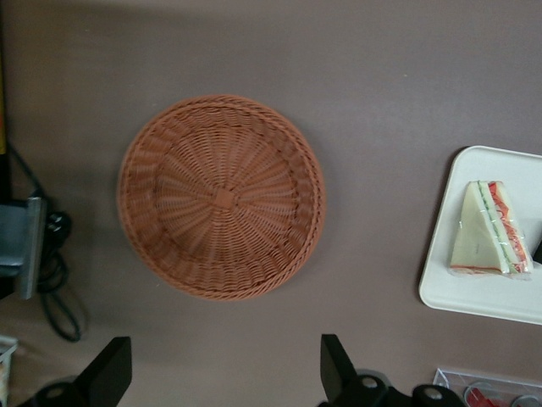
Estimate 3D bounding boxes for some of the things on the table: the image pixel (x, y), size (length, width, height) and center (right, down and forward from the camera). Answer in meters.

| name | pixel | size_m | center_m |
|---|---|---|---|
| brown wicker basket | [221, 197] | [0.282, 0.281, 0.059] | [-0.069, -0.004, 0.485] |

